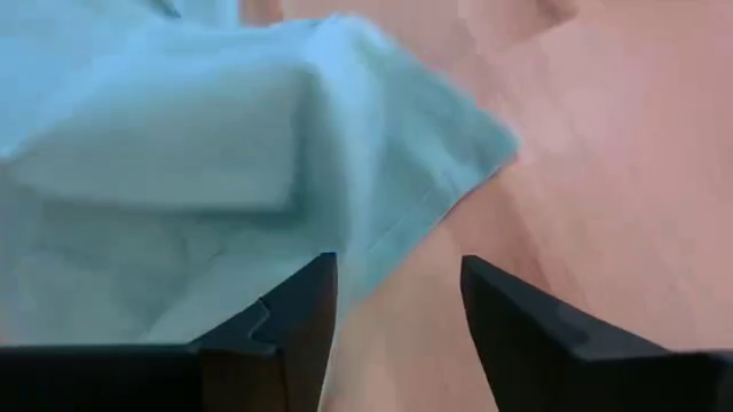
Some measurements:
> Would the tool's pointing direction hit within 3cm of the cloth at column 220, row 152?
Nope.
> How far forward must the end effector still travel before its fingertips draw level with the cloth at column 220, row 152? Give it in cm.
7.4cm.
